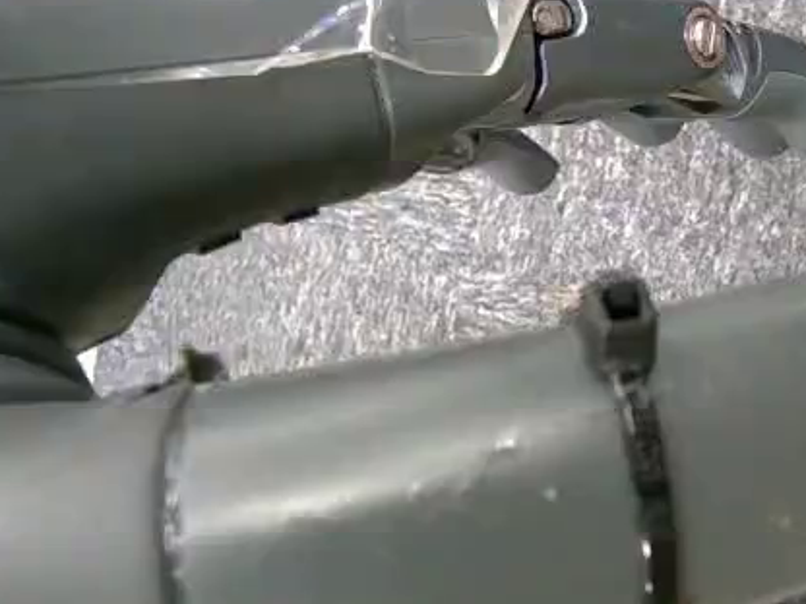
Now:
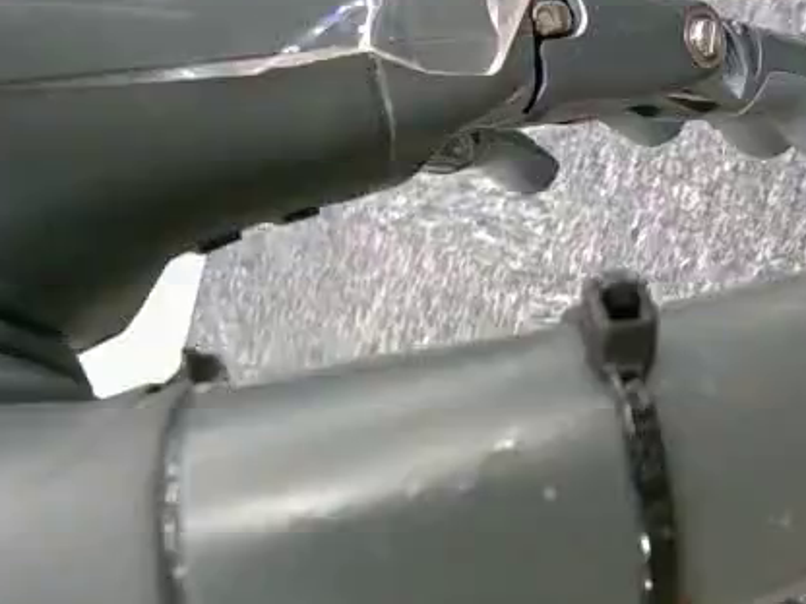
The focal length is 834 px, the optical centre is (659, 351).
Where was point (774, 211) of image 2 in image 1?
[696, 176]
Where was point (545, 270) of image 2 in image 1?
[473, 249]
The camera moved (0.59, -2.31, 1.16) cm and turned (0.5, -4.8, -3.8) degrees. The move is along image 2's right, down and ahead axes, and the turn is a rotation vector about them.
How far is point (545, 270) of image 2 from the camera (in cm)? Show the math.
In image 1: (473, 249)
Lens distortion: small
With the camera's turn undone = (473, 249) rotated by (-0.5, 4.8, 3.8) degrees = (552, 248)
Parallax in y = 248 − 270 = -22 px
Pixels from centre = 248 − 351 = -103 px
Depth = (focal length × move down − pixels from centre × move ahead) / parallax = (834 × (-2.31) − (-103) × 1.16) / (-22) = (-1926.54 − (-119.48)) / (-22) = -1807.06 / (-22) = 82.1 cm
